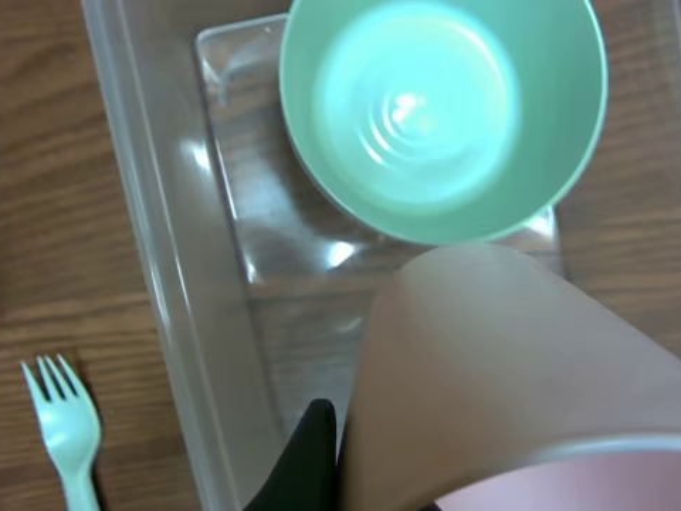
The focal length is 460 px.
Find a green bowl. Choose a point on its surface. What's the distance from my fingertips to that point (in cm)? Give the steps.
Where the fingertips would meet: at (344, 420), depth ≈ 9.5 cm
Green bowl: at (443, 92), depth ≈ 20.9 cm
Forward = object depth - fingertip depth = 20.9 - 9.5 = 11.4 cm
Right of the fingertips ≈ 4.3 cm
Down from the fingertips ≈ -10.8 cm
Straight-line distance = √(forward² + right² + down²) = √(11.4² + 4.3² + (-10.8)²) = 16.3 cm
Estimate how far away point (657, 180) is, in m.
0.24
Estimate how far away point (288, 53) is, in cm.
16.6
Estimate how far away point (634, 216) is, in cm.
24.3
